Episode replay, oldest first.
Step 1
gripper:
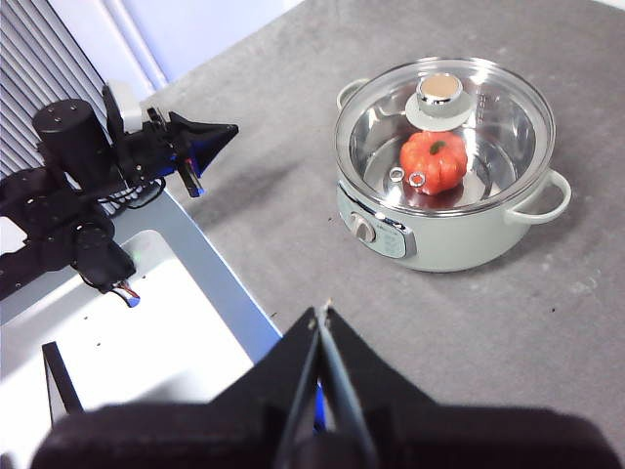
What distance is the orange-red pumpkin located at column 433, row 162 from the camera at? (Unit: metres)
0.519m

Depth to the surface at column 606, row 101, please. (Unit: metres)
0.645m

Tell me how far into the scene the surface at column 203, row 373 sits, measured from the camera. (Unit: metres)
0.531m

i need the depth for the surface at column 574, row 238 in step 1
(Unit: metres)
0.540m

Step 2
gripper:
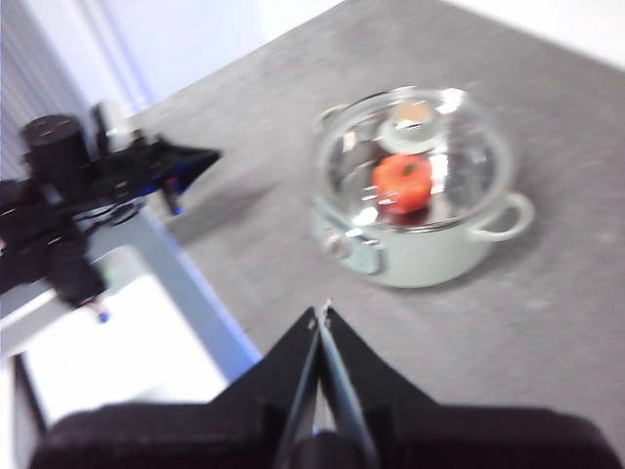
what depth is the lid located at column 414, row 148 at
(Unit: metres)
0.495m

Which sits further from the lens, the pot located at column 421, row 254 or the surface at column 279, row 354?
the pot located at column 421, row 254

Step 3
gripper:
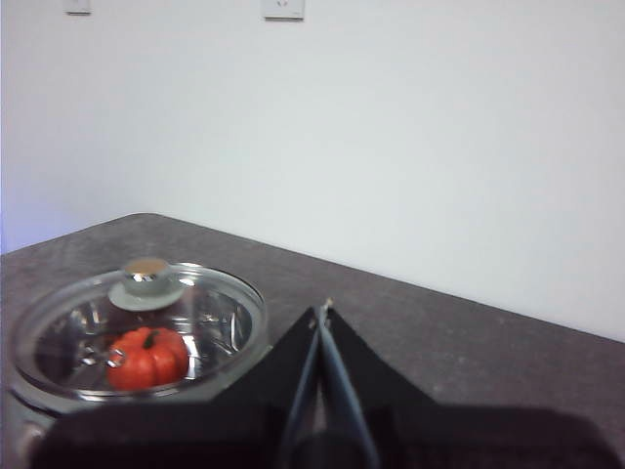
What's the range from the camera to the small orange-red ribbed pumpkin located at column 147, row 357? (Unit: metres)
0.446m

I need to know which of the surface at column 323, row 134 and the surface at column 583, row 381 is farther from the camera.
the surface at column 323, row 134

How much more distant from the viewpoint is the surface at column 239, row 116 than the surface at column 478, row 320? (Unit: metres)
0.172m

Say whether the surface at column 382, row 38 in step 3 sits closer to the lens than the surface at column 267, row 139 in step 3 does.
yep

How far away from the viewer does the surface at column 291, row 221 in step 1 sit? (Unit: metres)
0.632m

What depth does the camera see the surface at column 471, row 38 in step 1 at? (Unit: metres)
0.775m

